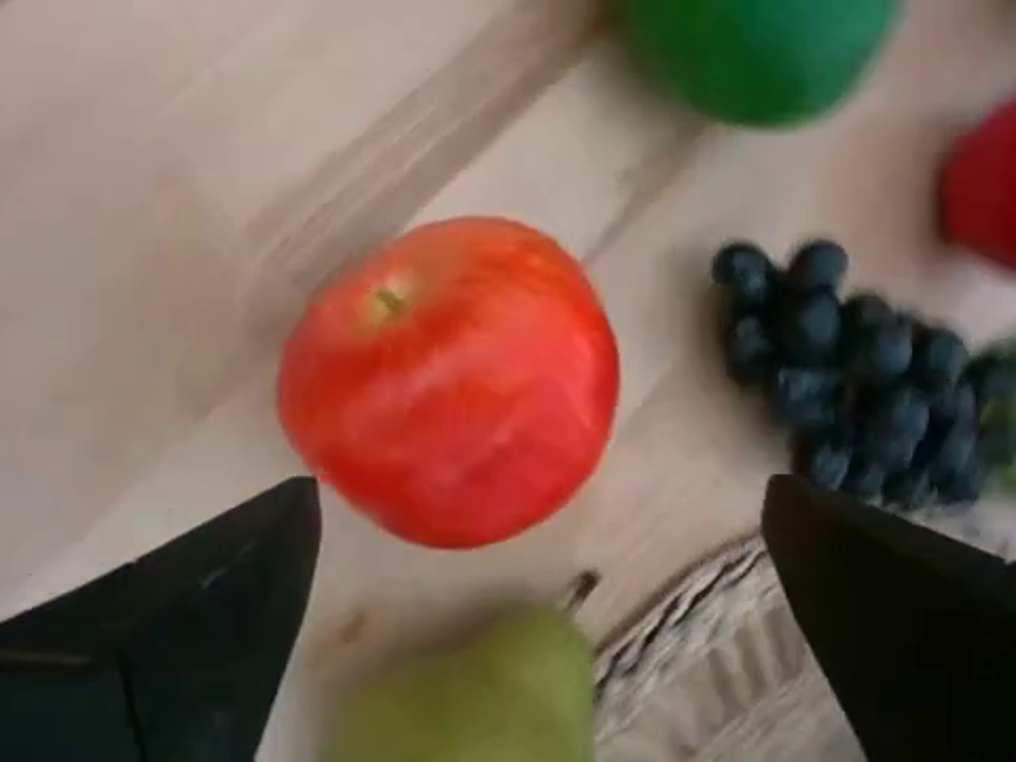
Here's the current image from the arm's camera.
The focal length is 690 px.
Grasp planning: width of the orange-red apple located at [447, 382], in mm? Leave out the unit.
67
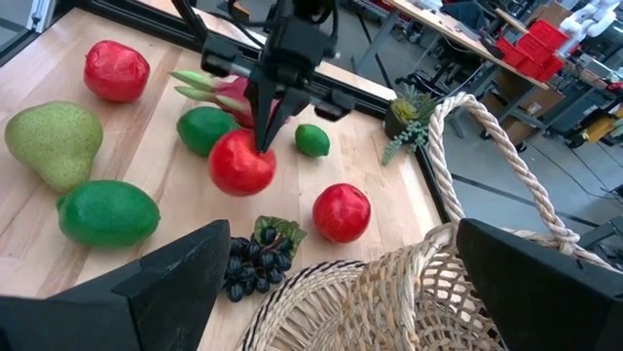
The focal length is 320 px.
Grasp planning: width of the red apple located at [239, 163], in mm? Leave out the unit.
76
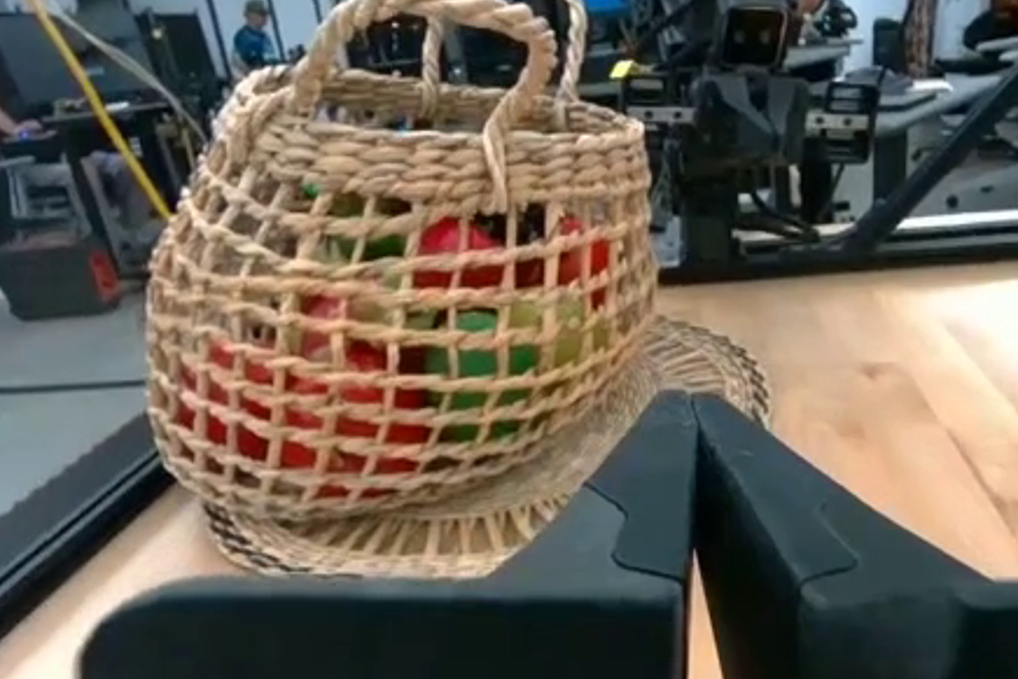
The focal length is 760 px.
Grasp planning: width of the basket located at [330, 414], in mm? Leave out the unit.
290
